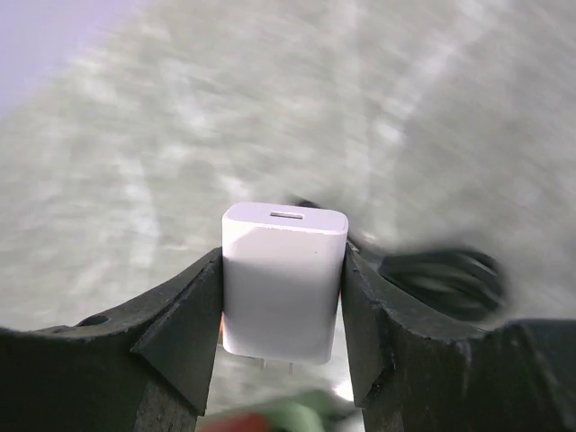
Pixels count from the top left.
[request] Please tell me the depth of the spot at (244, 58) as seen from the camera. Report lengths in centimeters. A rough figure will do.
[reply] The camera is separated from the spot at (244, 58) by 34cm.
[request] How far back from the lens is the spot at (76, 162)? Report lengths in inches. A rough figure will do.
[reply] In camera coordinates, the spot at (76, 162) has a depth of 17in.
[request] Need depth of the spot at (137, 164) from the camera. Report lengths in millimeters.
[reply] Relative to the camera, the spot at (137, 164) sits at a depth of 383mm.
